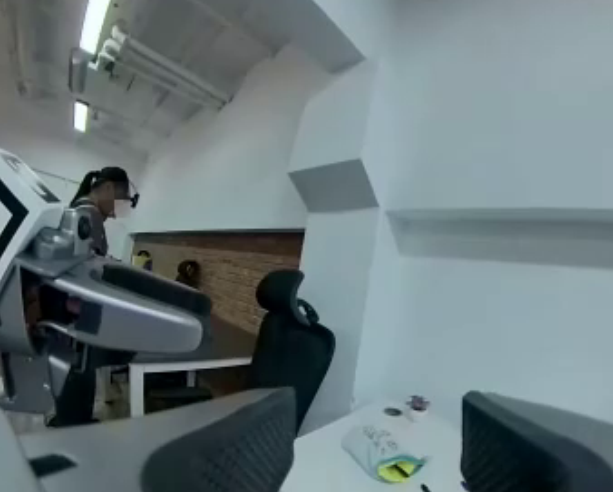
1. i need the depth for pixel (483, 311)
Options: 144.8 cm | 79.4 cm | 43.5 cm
79.4 cm
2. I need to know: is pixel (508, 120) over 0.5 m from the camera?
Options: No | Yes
Yes
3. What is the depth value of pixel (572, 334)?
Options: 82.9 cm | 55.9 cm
55.9 cm
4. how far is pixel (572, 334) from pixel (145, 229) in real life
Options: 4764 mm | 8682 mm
4764 mm
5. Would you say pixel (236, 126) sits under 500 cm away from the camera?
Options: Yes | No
Yes
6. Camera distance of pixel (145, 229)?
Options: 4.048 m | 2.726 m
4.048 m
